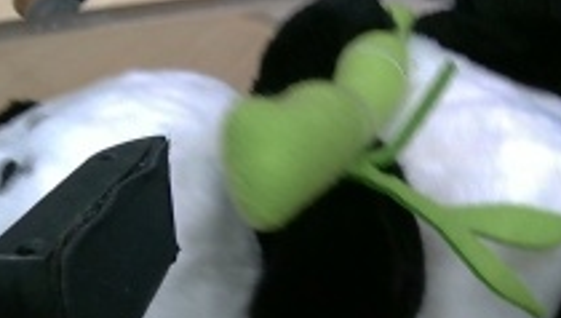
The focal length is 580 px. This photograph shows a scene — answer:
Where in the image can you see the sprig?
[300,142]

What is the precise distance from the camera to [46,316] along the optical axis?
69mm

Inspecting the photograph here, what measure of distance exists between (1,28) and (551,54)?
0.176m

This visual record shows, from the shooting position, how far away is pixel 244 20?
0.200 m

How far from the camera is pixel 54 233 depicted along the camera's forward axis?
0.235ft

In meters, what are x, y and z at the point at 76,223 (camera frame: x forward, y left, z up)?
(0.074, 0.025, -0.008)

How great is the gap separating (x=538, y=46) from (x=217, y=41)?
0.351ft

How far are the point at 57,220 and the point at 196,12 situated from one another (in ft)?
0.435

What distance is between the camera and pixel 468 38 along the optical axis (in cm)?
17.4

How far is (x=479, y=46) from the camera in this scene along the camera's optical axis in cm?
17.3

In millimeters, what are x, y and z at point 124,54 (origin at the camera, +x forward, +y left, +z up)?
(203, 52, 36)

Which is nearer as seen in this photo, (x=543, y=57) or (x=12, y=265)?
(x=12, y=265)

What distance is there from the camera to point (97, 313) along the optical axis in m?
0.076

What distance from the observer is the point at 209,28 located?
0.655 feet

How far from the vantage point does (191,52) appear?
0.206 metres
